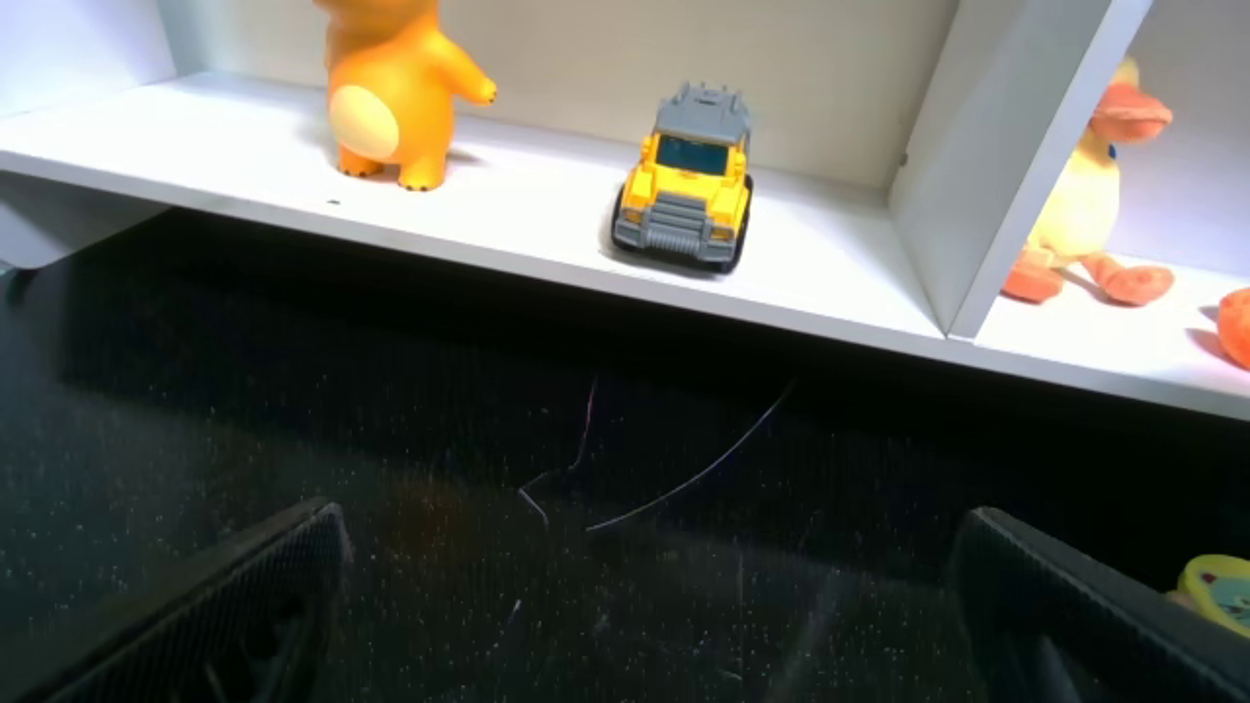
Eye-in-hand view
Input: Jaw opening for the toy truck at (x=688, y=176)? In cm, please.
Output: 5
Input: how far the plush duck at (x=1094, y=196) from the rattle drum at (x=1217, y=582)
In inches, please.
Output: 8
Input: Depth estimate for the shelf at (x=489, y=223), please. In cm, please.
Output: 32
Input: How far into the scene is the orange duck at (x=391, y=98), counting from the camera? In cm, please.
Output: 31
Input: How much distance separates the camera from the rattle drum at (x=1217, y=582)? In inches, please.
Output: 12
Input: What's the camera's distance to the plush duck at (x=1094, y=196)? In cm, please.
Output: 32
